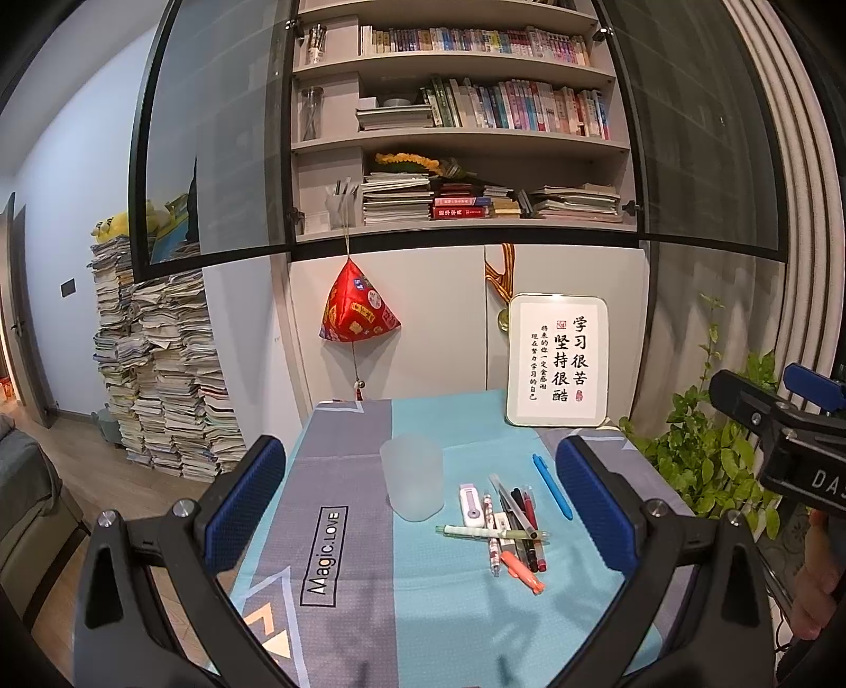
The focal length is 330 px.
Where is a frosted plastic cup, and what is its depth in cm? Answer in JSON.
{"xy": [411, 478], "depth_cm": 34.7}
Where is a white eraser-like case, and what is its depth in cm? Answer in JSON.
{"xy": [471, 504], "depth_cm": 37.8}
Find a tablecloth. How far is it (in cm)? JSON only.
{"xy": [339, 593], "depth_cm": 26.3}
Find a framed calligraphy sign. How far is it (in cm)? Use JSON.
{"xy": [557, 361], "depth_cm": 55.4}
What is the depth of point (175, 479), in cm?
105.1
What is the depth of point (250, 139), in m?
0.618
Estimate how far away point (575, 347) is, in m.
0.548
